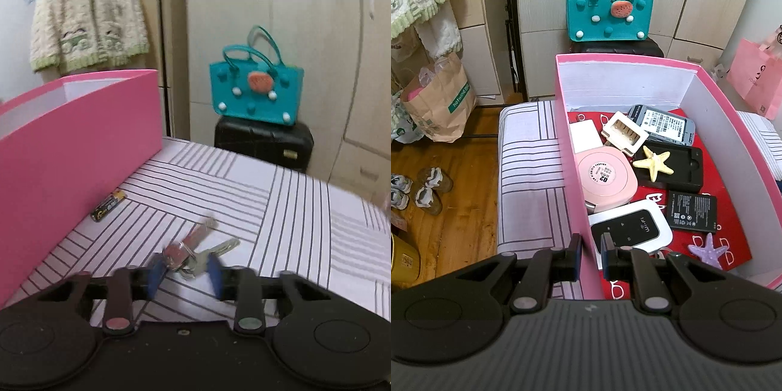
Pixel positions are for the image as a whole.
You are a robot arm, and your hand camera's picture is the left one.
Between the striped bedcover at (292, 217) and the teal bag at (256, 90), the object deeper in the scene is the teal bag.
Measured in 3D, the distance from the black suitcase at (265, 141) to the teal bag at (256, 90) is 17.5 centimeters.
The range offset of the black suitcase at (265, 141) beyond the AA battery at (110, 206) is 50.5 centimeters.
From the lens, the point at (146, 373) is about 3.7 centimeters away.
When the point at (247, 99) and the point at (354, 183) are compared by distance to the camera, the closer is the point at (247, 99).
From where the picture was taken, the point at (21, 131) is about 11.4 centimeters away.
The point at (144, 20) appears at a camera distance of 85.9 centimeters.
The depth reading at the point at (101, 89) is 17.2 centimeters.
